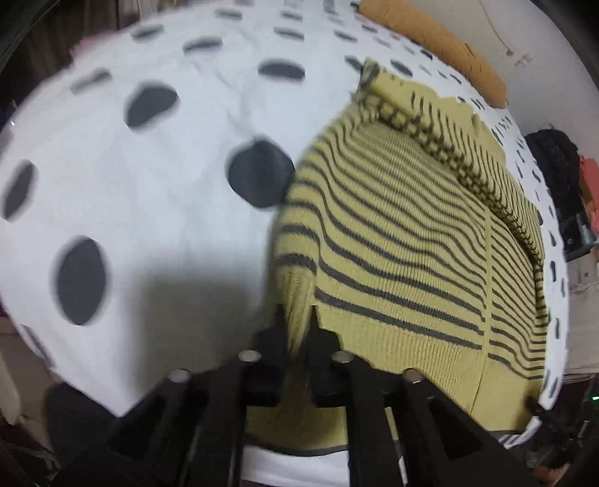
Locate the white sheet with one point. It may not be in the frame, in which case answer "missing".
(157, 210)
